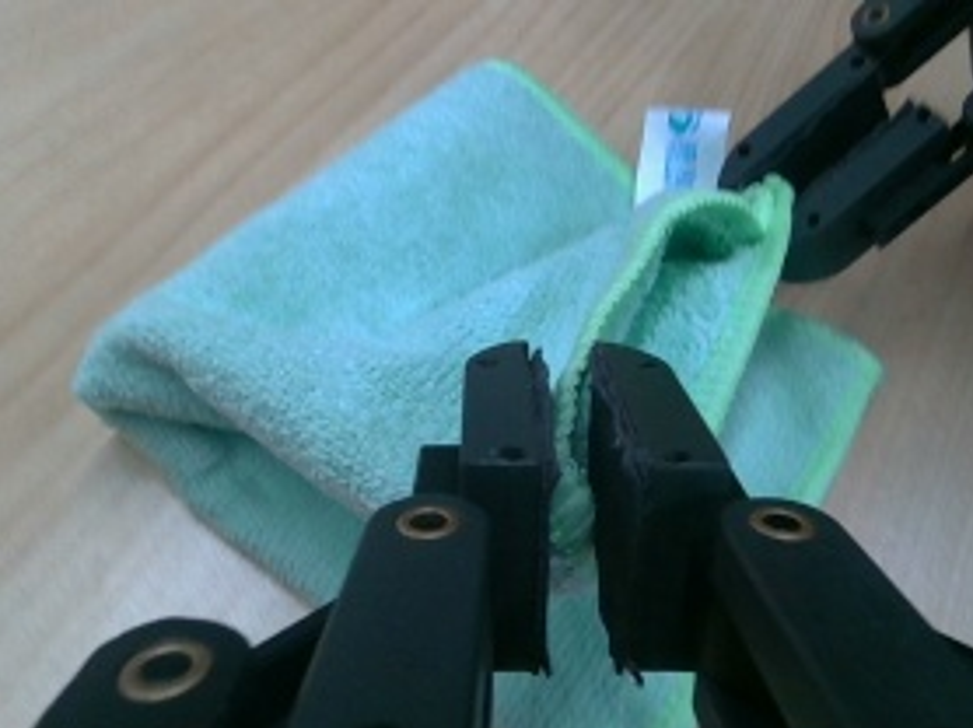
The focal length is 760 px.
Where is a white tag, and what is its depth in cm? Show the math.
Location: (684, 148)
Endpoints: (643, 152), (720, 160)
Size in the image = √((720 - 643)² + (160 - 152)²) = 77 px
Real size ≈ 1.8 cm
Distance = focal length · real size / size in the image = 760 · 1.8 / 77 = 17.8 cm
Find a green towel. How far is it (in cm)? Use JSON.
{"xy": [463, 243], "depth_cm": 16.7}
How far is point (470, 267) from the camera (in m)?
0.166
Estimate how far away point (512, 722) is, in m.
0.135
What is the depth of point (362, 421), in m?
0.117
